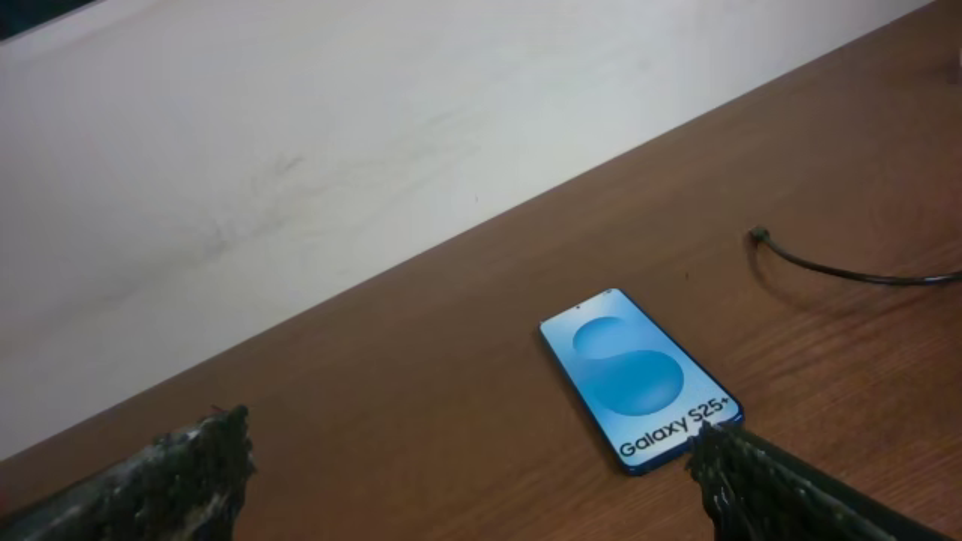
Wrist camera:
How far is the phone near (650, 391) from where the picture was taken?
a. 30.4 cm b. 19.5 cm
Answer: a
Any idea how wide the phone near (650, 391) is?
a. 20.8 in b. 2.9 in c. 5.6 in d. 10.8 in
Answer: b
